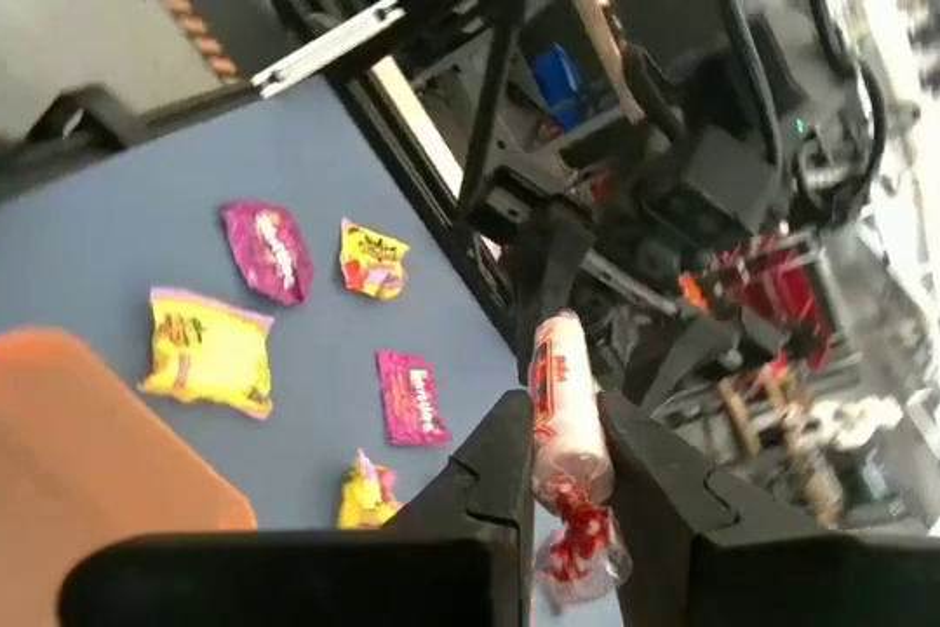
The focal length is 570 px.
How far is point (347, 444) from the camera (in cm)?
40.8
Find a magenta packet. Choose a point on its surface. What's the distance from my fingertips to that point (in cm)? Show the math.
Where the fingertips would meet: pixel (569, 412), depth ≈ 10.9 cm
Magenta packet: pixel (261, 229), depth ≈ 40.5 cm
Ahead = object depth − fingertip depth = 40.5 − 10.9 = 29.6 cm
Right of the fingertips ≈ -19.3 cm
Down from the fingertips ≈ -8.1 cm
Total distance = √(ahead² + right² + down²) = √(29.6² + (-19.3)² + (-8.1)²) = 36.3 cm
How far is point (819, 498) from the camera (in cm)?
377.7
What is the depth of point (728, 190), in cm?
26.2
